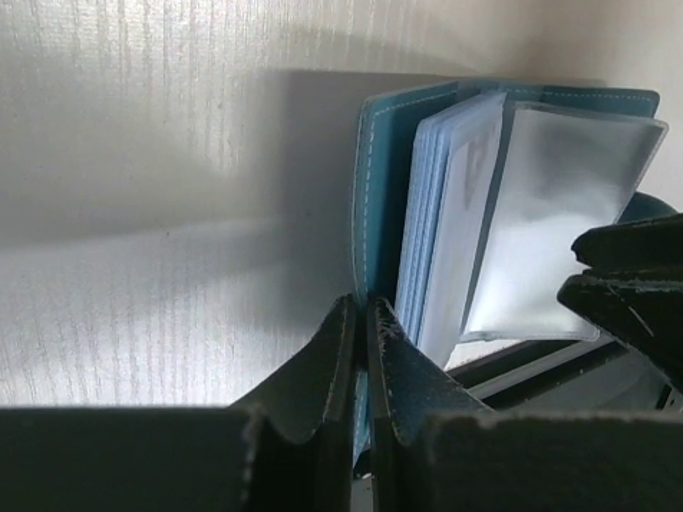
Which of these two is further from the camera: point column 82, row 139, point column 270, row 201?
point column 270, row 201
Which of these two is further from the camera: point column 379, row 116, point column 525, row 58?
point column 525, row 58
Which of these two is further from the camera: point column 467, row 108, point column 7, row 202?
point column 467, row 108
